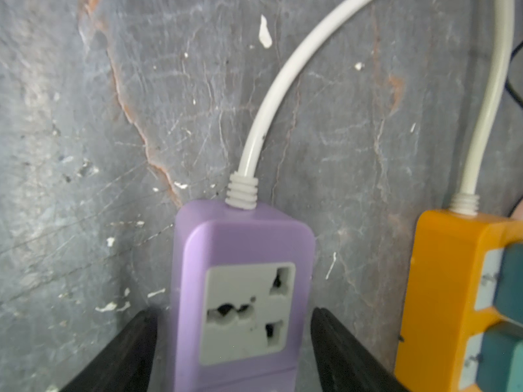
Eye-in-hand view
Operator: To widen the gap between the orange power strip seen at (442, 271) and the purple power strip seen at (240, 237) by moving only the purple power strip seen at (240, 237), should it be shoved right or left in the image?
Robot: left
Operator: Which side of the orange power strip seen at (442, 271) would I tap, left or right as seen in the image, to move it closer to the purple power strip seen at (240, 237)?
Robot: right
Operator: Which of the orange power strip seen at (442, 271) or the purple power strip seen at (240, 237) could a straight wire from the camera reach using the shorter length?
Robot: the purple power strip
